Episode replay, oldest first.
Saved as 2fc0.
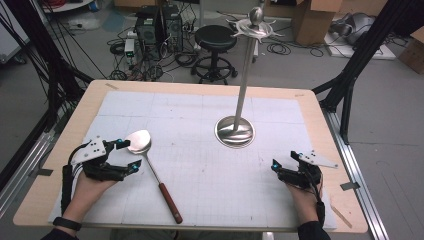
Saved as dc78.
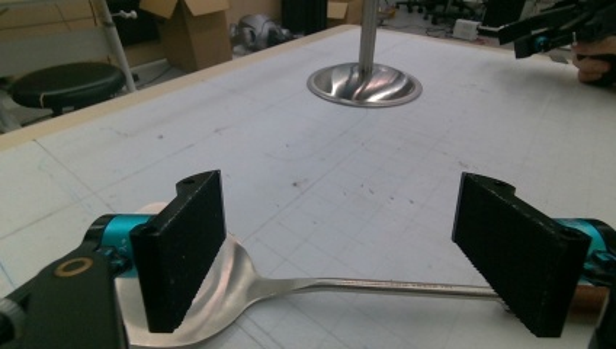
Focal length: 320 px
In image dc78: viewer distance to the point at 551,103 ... 37.3 centimetres
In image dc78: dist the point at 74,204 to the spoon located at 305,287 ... 18.8 centimetres
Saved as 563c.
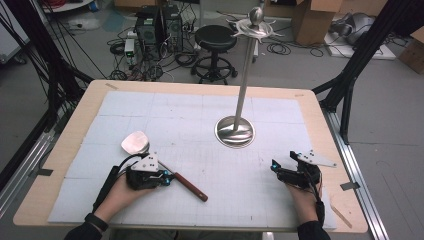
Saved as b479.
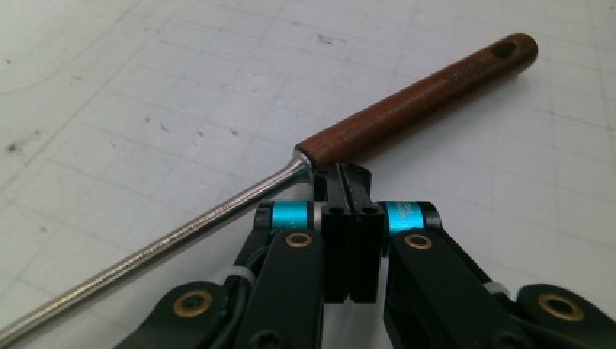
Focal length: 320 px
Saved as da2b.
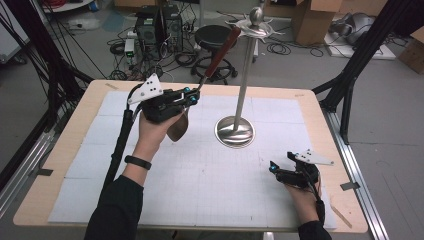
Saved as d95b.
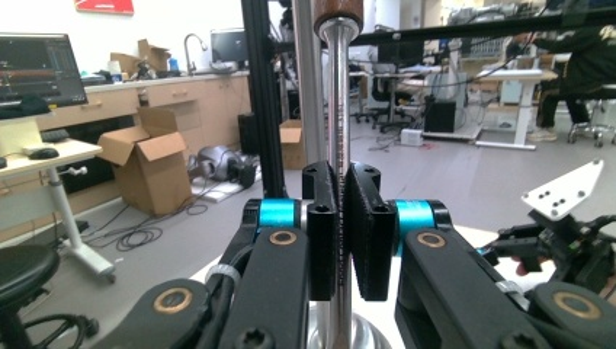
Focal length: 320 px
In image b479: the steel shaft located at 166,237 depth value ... 10.6 centimetres
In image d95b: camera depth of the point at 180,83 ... 264.2 centimetres
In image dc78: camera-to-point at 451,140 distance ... 30.6 centimetres
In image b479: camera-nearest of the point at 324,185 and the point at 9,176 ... The point at 324,185
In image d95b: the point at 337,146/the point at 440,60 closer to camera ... The point at 337,146
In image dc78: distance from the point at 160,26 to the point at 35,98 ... 150.4 centimetres
